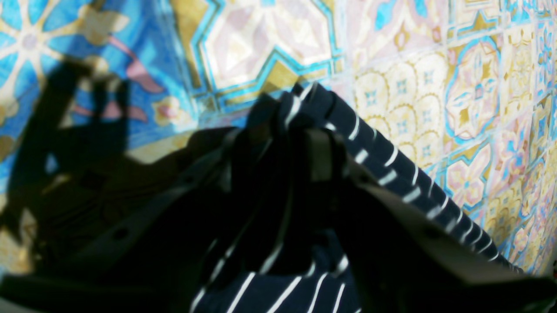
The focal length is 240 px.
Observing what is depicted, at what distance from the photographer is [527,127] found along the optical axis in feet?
0.926

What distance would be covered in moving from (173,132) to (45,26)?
0.053 m

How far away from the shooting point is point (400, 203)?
0.236ft

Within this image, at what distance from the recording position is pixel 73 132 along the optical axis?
8.8 cm

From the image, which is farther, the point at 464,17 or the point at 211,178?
the point at 464,17

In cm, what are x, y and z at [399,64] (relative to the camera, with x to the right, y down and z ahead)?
(7.5, -6.1, 15.4)

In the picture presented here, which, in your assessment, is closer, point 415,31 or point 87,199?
point 87,199

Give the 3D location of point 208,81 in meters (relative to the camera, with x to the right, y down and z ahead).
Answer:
(-0.034, -0.034, 0.105)

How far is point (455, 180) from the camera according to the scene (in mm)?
222

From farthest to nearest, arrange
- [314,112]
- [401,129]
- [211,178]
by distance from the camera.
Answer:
[401,129]
[314,112]
[211,178]

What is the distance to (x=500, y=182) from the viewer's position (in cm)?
27.5

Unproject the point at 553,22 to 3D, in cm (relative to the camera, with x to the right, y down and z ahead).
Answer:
(30.5, -15.4, 25.7)

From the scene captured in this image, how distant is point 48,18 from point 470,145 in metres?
0.295

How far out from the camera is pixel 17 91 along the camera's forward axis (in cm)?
7.9

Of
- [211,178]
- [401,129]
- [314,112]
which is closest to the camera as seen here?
[211,178]

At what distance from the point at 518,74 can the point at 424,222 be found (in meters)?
0.288

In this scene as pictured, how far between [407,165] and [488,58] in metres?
0.135

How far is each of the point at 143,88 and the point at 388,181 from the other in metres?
0.147

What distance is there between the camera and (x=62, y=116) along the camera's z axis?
0.086 m

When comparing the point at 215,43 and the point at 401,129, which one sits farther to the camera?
the point at 401,129

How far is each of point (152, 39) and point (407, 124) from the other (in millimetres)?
162

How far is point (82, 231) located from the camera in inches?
3.75

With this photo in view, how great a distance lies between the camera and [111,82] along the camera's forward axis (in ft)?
0.295
